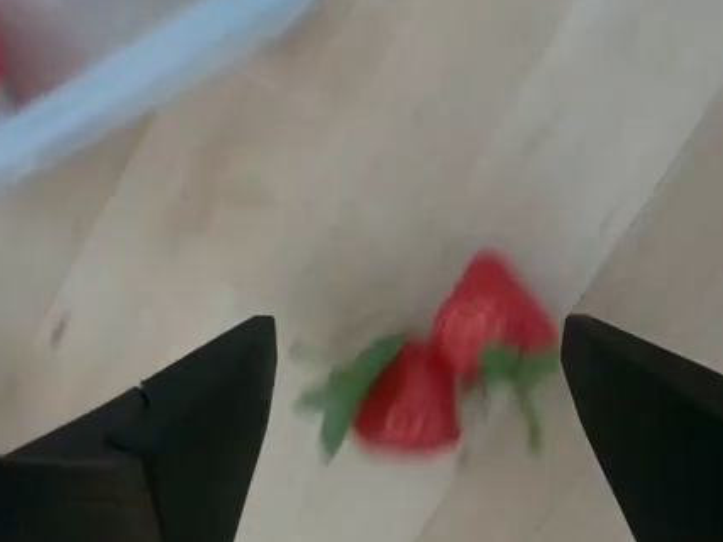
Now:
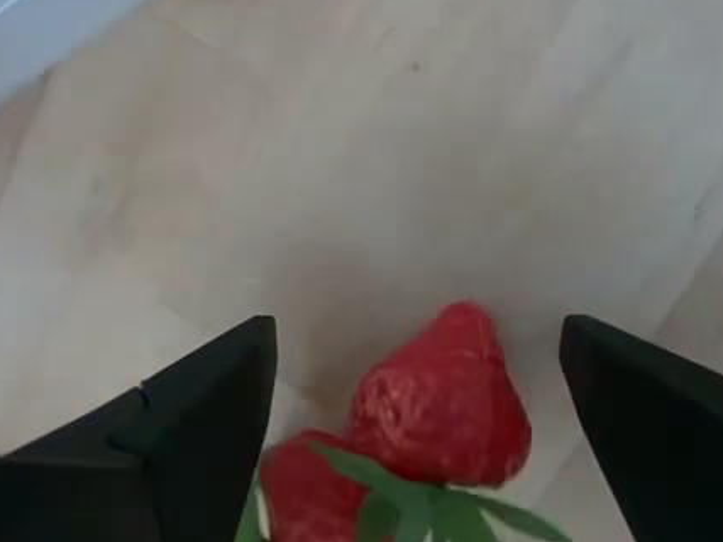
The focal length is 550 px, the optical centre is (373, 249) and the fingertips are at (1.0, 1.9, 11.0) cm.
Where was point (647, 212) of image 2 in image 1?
[569, 227]
